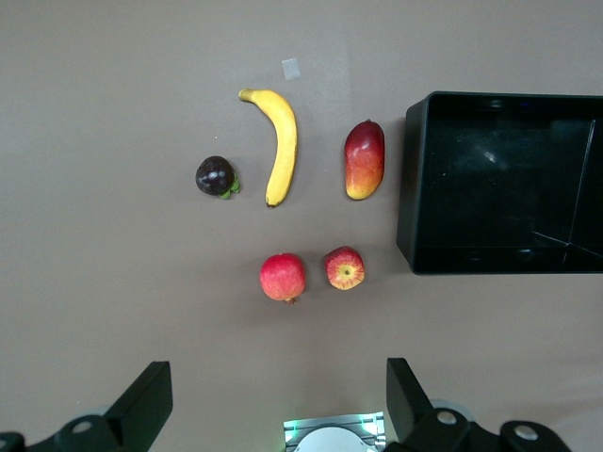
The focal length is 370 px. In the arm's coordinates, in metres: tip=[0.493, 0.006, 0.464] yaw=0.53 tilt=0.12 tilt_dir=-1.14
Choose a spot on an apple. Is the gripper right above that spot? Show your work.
Apple: pixel (344, 266)
Going straight down, the gripper lands at: (301, 209)
Offset right in the image ≈ 0.068 m
Offset up in the image ≈ -0.084 m
Image right, in the arm's axes = (cos(yaw), sin(yaw)) = (cos(0.53), sin(0.53)) = (0.863, 0.506)
Image up, in the arm's axes = (-sin(yaw), cos(yaw)) = (-0.506, 0.863)
Move = offset right × image right + offset up × image up = 0.068 × (0.863, 0.506) + (-0.084) × (-0.506, 0.863) = (0.101, -0.038) m
Target = tip + move = (0.493, 0.006) + (0.101, -0.038) = (0.594, -0.032) m
Length of the move = √(0.101² + (-0.038)²) = 0.108 m
Lined up (within 0.02 m)? 0.108 ≥ 0.02, so no
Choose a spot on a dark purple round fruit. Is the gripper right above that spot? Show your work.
Dark purple round fruit: pixel (217, 178)
Going straight down, the gripper lands at: (301, 209)
Offset right in the image ≈ -0.128 m
Offset up in the image ≈ 0.059 m
Image right, in the arm's axes = (cos(yaw), sin(yaw)) = (cos(0.53), sin(0.53)) = (0.863, 0.506)
Image up, in the arm's axes = (-sin(yaw), cos(yaw)) = (-0.506, 0.863)
Move = offset right × image right + offset up × image up = -0.128 × (0.863, 0.506) + 0.059 × (-0.506, 0.863) = (-0.140, -0.014) m
Target = tip + move = (0.493, 0.006) + (-0.140, -0.014) = (0.353, -0.008) m
Length of the move = √((-0.140)² + (-0.014)²) = 0.141 m
Lined up (within 0.02 m)? 0.141 ≥ 0.02, so no
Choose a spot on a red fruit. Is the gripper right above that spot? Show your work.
Red fruit: pixel (281, 273)
Going straight down, the gripper lands at: (301, 209)
Offset right in the image ≈ -0.034 m
Offset up in the image ≈ -0.093 m
Image right, in the arm's axes = (cos(yaw), sin(yaw)) = (cos(0.53), sin(0.53)) = (0.863, 0.506)
Image up, in the arm's axes = (-sin(yaw), cos(yaw)) = (-0.506, 0.863)
Move = offset right × image right + offset up × image up = -0.034 × (0.863, 0.506) + (-0.093) × (-0.506, 0.863) = (0.018, -0.097) m
Target = tip + move = (0.493, 0.006) + (0.018, -0.097) = (0.511, -0.091) m
Length of the move = √(0.018² + (-0.097)²) = 0.099 m
Lined up (within 0.02 m)? 0.099 ≥ 0.02, so no
